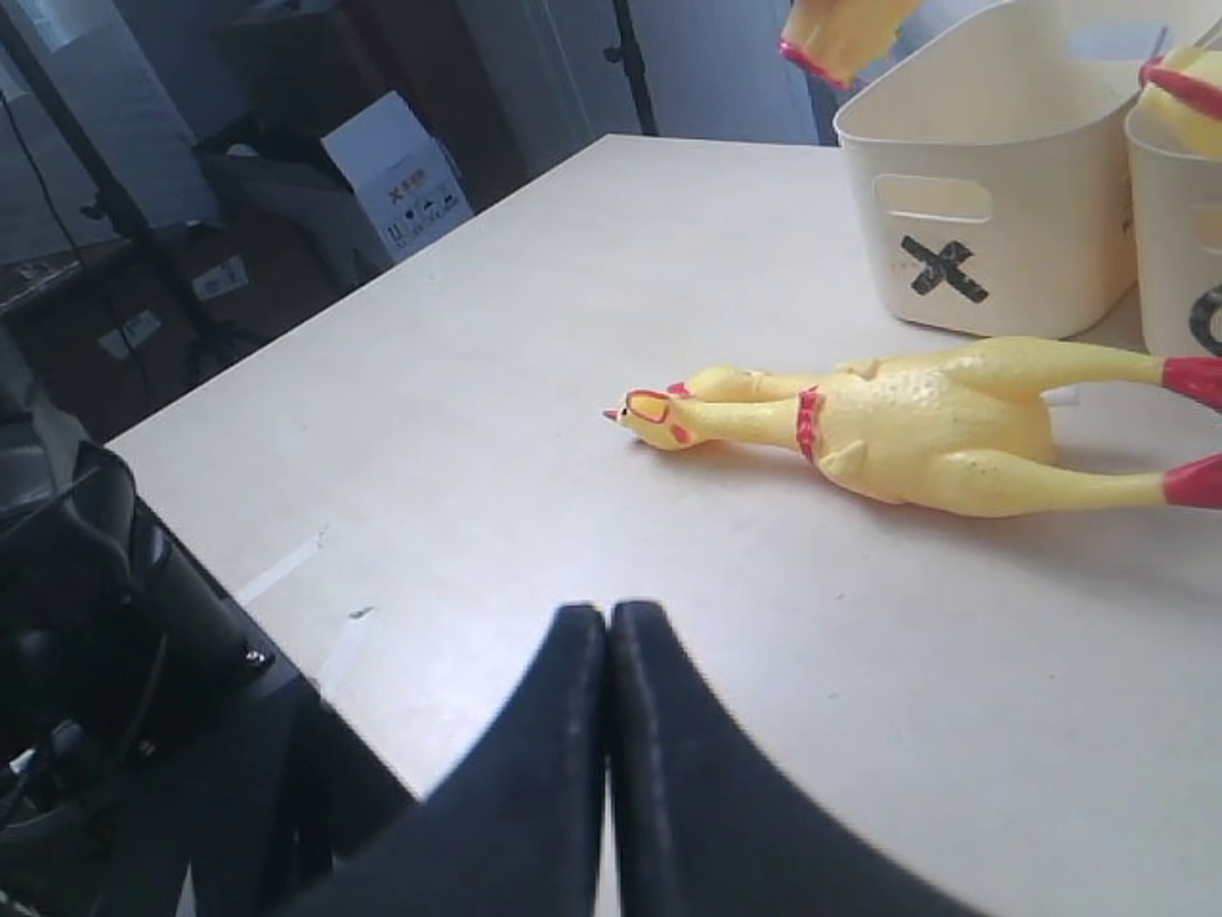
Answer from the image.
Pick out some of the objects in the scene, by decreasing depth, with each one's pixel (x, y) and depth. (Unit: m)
1. cardboard box: [306, 67]; 2.093 m
2. cardboard box: [113, 362]; 1.917 m
3. cardboard box: [377, 190]; 1.832 m
4. beige plastic bin: [990, 180]; 0.540 m
5. beige plastic bin: [1177, 193]; 0.469 m
6. yellow rubber chicken: [967, 430]; 0.467 m

